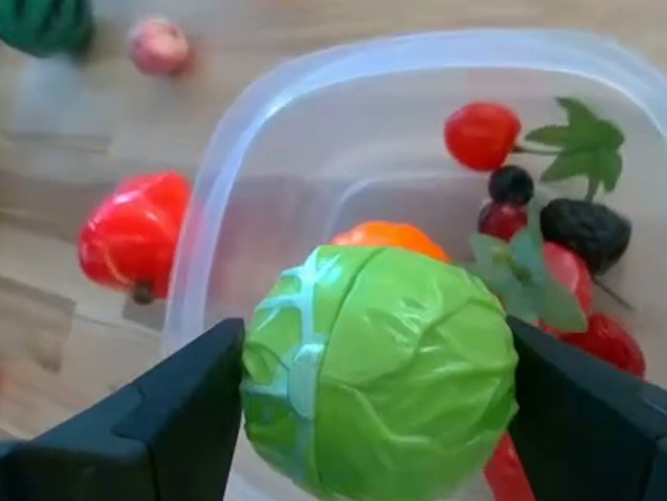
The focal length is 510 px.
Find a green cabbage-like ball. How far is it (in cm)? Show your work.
Position in the image: (382, 354)
Edge pixels: (247, 373), (512, 385)
Size in the image = sqrt((512 - 247)**2 + (385 - 373)**2) = 265 px
Real size ~ 4.5 cm
Depth = focal length * real size / size in the image = 510 * 4.5 / 265 = 8.7 cm
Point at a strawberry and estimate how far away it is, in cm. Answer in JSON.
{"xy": [605, 340], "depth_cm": 14.8}
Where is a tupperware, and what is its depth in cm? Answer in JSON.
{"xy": [328, 159], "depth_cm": 23.1}
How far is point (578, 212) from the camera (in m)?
0.16
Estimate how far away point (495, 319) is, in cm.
9.0
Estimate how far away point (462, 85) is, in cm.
21.4
